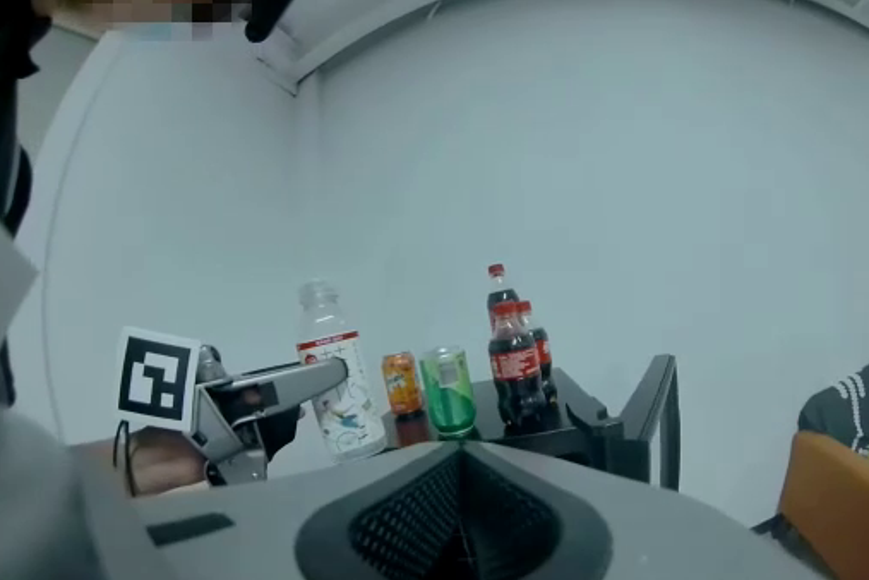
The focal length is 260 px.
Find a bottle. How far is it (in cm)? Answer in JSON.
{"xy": [513, 354], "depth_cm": 29.5}
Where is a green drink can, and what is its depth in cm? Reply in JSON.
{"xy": [444, 373], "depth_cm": 32.4}
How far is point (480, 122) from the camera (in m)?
0.811
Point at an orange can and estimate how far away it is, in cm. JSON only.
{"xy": [398, 368], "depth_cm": 44.8}
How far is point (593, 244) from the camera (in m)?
0.732
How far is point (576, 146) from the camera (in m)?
0.722
